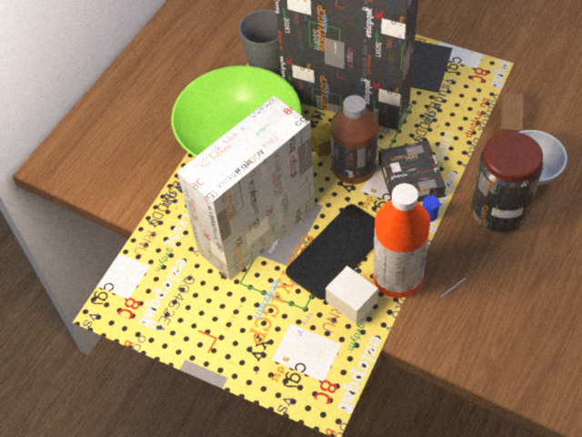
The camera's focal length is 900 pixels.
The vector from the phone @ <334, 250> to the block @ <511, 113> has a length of 35 cm.
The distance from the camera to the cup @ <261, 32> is 139 cm.
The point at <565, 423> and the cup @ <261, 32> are 72 cm apart.
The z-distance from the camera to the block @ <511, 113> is 133 cm.
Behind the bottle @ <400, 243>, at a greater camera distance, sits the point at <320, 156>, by 24 cm.
